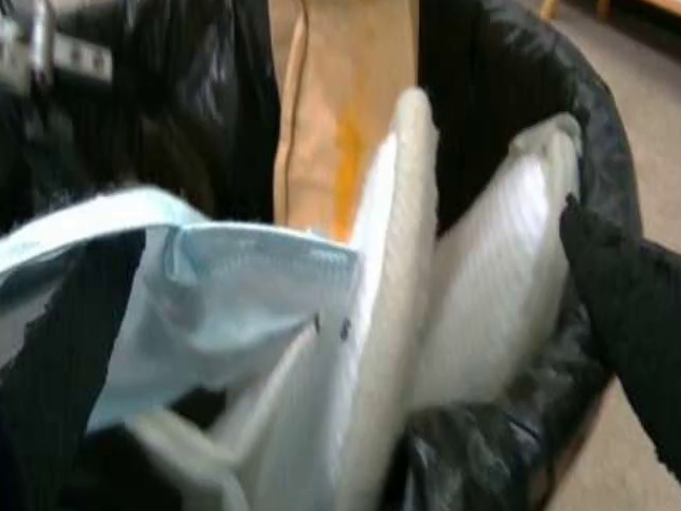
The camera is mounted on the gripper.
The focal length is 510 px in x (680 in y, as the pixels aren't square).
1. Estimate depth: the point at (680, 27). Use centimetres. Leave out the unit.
145.6
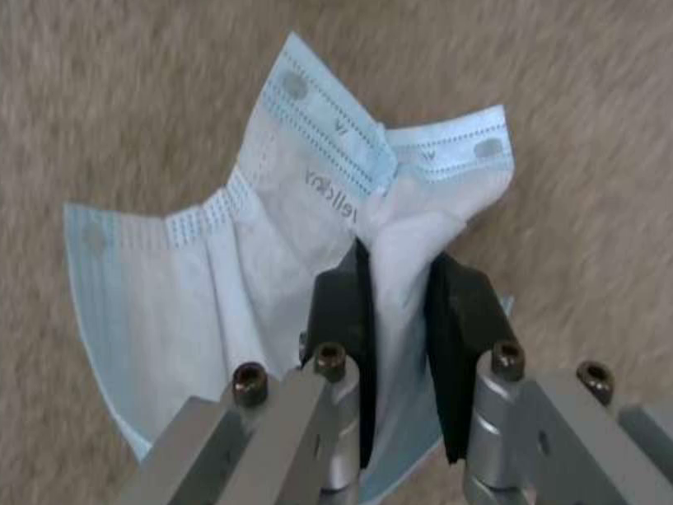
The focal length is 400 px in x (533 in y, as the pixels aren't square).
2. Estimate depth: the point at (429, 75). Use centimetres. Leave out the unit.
13.0
